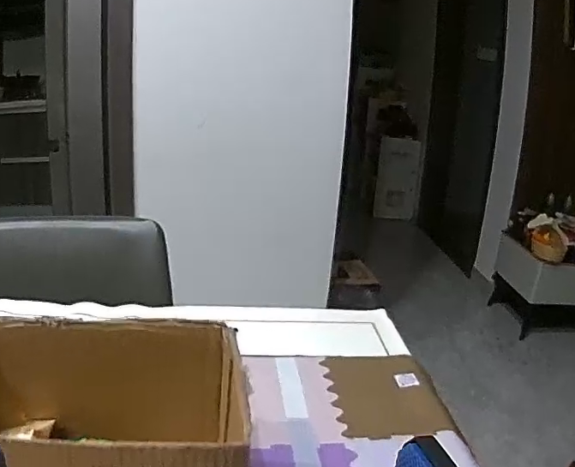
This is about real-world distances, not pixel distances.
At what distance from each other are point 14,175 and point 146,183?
7.485 feet

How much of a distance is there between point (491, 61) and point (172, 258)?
2.185 meters

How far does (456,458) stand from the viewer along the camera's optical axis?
1.635 ft

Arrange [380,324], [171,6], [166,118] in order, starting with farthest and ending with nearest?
1. [166,118]
2. [171,6]
3. [380,324]

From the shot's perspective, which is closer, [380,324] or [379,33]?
[380,324]

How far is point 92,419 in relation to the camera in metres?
0.433

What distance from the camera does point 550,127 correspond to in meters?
2.361

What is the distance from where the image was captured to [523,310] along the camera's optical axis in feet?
7.851

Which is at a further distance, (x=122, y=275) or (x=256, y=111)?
(x=256, y=111)

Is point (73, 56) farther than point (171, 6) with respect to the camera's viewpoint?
Yes

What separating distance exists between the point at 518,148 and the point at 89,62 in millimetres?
1989

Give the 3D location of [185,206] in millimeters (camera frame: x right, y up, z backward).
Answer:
(-292, 78, -1507)

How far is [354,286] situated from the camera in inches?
81.34

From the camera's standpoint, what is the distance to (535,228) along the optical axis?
2.234m

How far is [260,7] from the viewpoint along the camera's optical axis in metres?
1.351

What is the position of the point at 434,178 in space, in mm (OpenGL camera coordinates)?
(1009, 384, -3530)

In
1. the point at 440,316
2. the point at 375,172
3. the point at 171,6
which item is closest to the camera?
the point at 171,6

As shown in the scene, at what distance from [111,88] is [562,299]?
209.2 centimetres

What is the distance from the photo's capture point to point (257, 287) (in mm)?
1625

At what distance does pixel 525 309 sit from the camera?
2.368 metres

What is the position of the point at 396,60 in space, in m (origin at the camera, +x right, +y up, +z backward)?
(0.874, 1.346, -3.922)

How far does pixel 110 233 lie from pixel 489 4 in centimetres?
273.1

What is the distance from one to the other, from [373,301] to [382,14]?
278.1cm
